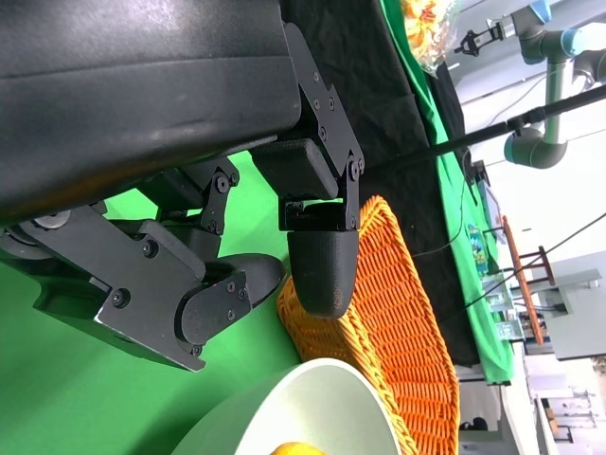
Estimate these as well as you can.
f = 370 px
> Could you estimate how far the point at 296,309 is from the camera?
315 mm
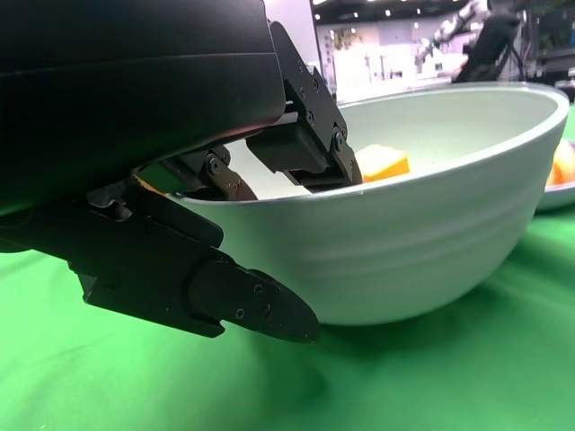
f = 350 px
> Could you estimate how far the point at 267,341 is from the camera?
190 mm
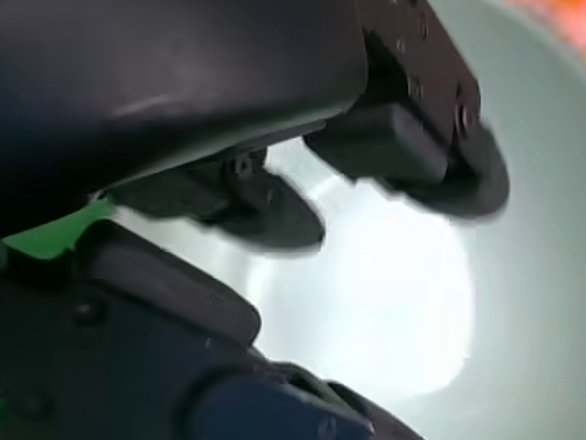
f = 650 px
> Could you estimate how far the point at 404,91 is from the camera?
125 mm
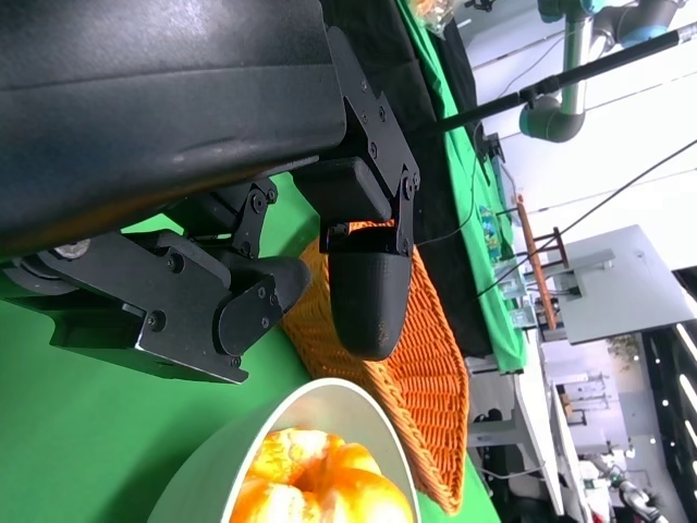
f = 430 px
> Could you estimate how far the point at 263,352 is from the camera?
331 mm
